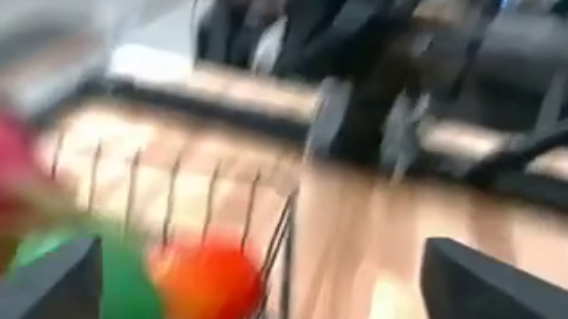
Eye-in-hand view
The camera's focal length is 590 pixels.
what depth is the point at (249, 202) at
The camera is 60.3cm from the point at (249, 202).
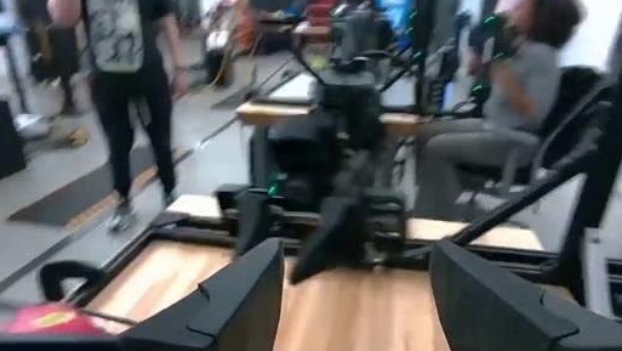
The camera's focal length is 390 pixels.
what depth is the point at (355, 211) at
The camera is 34.9cm from the point at (355, 211).
